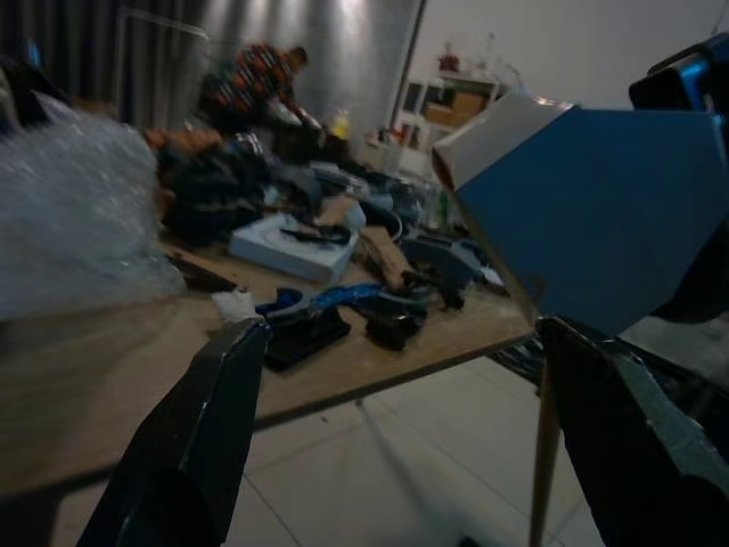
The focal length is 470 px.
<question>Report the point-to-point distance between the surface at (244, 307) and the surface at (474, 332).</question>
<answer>About 24.0 cm</answer>
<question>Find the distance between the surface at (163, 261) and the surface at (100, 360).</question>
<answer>About 9.6 cm</answer>
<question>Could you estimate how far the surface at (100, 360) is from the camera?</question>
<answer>About 29.1 cm</answer>
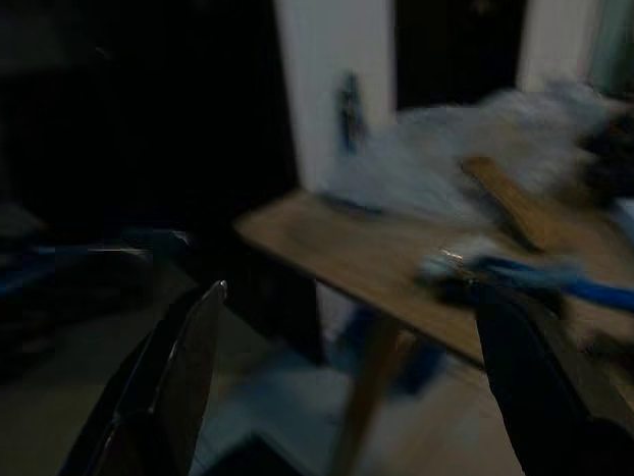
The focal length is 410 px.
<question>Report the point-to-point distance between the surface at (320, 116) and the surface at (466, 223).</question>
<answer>About 59.7 cm</answer>
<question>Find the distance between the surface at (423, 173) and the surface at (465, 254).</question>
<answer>About 12.7 cm</answer>
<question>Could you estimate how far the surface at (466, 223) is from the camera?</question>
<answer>About 40.6 cm</answer>
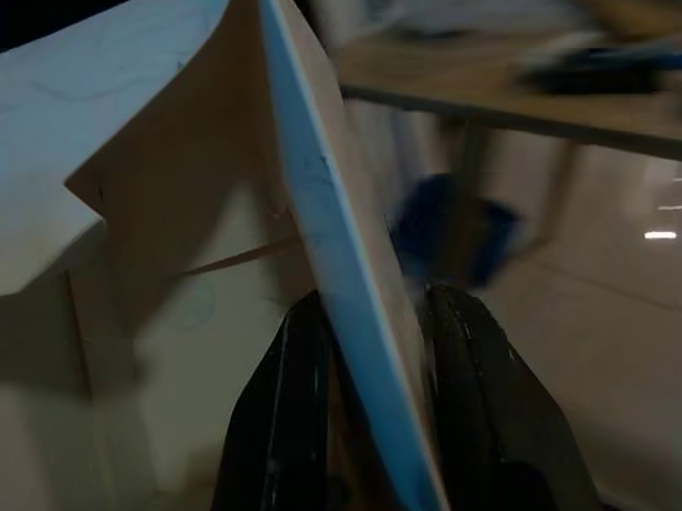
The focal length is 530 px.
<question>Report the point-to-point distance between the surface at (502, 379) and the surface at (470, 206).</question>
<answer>About 82.3 cm</answer>
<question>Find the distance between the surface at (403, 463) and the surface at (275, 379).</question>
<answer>About 2.1 cm</answer>
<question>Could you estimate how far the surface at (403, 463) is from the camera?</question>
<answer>About 7.5 cm</answer>
